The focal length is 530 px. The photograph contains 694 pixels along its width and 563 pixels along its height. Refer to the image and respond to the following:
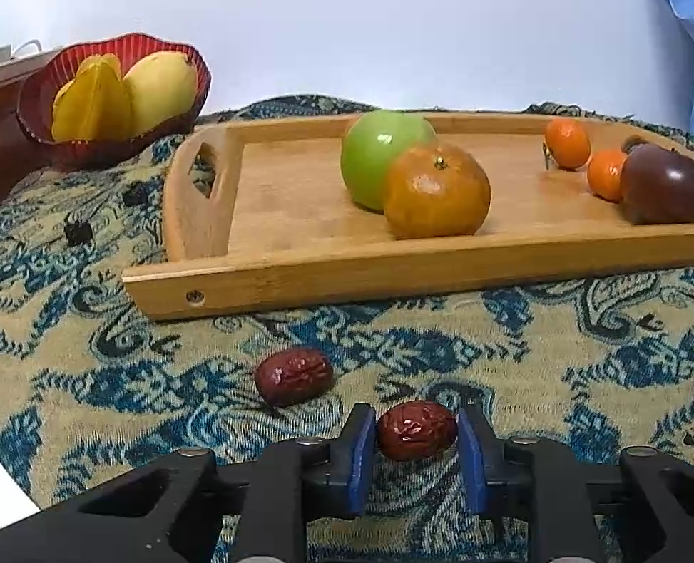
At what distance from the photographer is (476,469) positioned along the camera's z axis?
10.5 centimetres

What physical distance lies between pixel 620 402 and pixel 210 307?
181 millimetres

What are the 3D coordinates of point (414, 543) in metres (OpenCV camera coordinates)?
(0.019, 0.081, 0.151)

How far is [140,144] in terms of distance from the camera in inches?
18.95

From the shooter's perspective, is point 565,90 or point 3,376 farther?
point 565,90

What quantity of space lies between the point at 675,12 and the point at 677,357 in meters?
0.677

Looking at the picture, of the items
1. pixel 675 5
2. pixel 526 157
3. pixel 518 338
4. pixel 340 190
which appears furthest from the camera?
pixel 675 5

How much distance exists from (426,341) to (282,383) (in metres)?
0.070

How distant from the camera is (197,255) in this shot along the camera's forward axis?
0.245 meters

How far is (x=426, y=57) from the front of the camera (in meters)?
0.727

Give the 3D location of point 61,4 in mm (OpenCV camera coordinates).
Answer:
(-445, -411, 642)

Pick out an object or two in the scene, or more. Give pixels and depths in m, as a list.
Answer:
- date [417, 430]: 0.160 m

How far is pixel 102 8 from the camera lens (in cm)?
65.5

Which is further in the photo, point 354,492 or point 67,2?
point 67,2

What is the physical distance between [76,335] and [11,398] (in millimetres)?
46

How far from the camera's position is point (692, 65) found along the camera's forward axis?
0.732m

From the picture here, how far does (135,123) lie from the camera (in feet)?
1.579

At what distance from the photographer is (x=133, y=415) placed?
0.633ft
